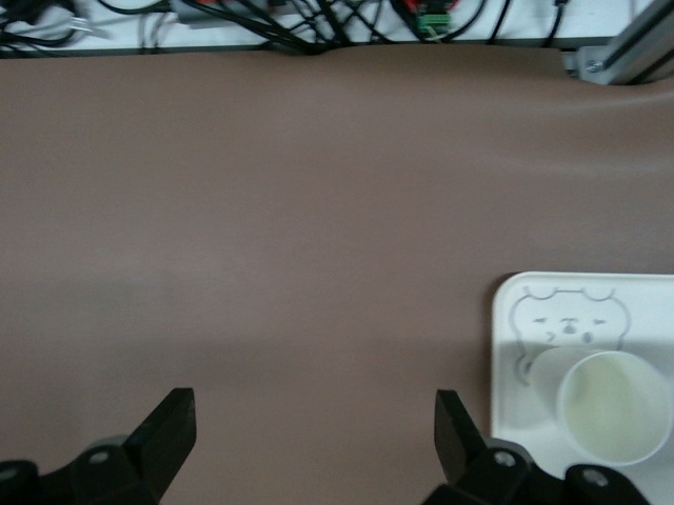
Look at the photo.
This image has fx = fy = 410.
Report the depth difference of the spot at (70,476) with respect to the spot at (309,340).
-11.2 inches, approximately.
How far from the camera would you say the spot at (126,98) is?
Its depth is about 16.2 inches.
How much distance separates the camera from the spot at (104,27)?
It's 16.5 inches away.
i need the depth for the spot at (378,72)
Close to 15.4 inches.
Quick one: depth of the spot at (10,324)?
About 16.0 inches.
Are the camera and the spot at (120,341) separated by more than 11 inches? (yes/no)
Yes.
